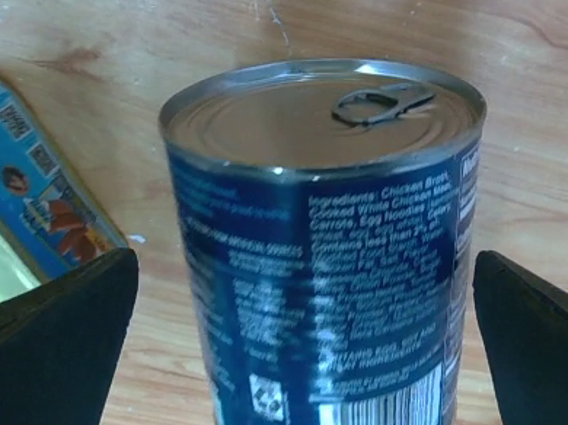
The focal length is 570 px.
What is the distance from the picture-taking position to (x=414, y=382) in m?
0.149

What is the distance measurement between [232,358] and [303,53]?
0.099m

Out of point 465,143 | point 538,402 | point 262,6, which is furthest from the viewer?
point 262,6

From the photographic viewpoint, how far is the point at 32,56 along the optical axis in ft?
0.637

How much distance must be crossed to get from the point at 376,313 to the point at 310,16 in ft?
0.324

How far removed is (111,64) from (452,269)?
0.130 m

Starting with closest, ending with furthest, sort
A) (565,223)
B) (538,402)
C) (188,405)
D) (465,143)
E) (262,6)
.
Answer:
(538,402) < (465,143) < (262,6) < (565,223) < (188,405)

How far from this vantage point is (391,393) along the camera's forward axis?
5.82 inches

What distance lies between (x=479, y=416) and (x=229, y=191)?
20.1cm

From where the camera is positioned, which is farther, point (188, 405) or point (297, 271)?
point (188, 405)

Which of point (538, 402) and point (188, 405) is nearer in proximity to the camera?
point (538, 402)

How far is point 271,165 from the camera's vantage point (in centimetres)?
12.0

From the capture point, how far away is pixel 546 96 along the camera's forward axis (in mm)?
186

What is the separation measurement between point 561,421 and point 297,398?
0.072 meters

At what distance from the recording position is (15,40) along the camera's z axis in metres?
0.192

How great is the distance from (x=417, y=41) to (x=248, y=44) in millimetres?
55

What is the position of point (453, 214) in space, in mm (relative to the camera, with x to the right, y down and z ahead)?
(40, 1, 132)

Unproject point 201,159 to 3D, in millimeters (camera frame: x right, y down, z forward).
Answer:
(-18, -12, 126)

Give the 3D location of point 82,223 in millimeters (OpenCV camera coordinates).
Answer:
(-71, 4, 206)

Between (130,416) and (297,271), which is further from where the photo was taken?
(130,416)

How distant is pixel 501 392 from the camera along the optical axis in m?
0.126

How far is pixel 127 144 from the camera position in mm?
208

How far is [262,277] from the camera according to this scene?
0.434ft
